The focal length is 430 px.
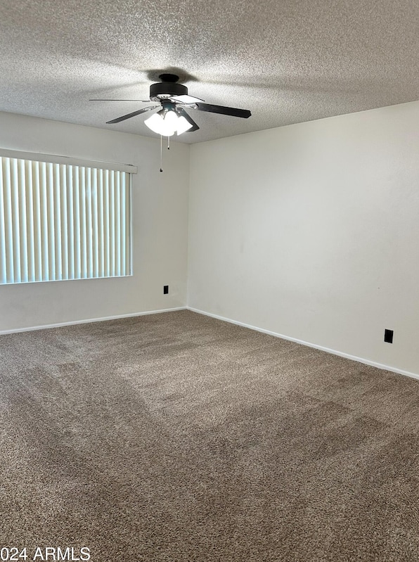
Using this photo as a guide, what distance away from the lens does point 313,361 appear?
3921 mm

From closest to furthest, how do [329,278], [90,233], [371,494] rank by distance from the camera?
[371,494], [329,278], [90,233]

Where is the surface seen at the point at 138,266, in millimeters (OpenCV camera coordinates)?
(-908, -179, 5431)

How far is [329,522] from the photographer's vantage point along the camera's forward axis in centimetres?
183

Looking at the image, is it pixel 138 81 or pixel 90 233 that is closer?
pixel 138 81

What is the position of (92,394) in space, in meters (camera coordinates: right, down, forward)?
(-0.84, 0.82, 3.08)

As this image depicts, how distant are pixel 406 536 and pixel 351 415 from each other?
3.61ft

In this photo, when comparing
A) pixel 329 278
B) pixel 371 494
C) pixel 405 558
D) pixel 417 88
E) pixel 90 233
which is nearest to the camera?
pixel 405 558

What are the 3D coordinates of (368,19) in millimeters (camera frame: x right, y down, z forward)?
(770, -1265, 2049)

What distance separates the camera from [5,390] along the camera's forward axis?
3121mm

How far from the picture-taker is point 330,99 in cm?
341

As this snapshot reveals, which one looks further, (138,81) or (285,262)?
(285,262)

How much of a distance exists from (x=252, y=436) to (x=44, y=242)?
128 inches

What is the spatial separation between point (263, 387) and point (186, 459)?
115cm

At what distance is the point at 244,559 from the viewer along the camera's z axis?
1628 millimetres

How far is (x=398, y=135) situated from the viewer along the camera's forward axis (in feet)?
11.5

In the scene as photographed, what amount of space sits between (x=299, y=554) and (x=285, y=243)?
3268 mm

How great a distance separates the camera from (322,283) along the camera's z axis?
4212mm

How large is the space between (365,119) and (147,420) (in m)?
3.07

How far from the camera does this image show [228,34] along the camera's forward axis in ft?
7.43

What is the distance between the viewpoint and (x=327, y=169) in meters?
4.08

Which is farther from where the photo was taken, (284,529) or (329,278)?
(329,278)

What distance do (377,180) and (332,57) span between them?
1.43 meters
